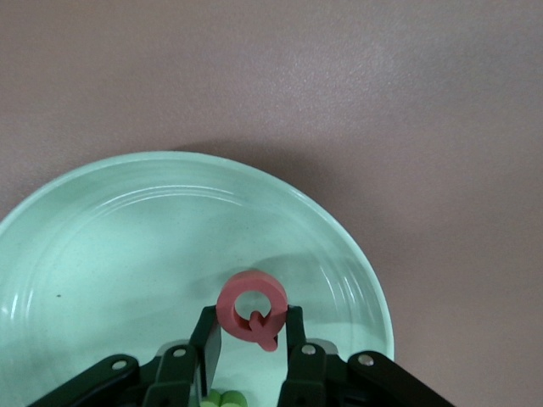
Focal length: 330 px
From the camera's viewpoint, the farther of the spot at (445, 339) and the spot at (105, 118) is the spot at (445, 339).
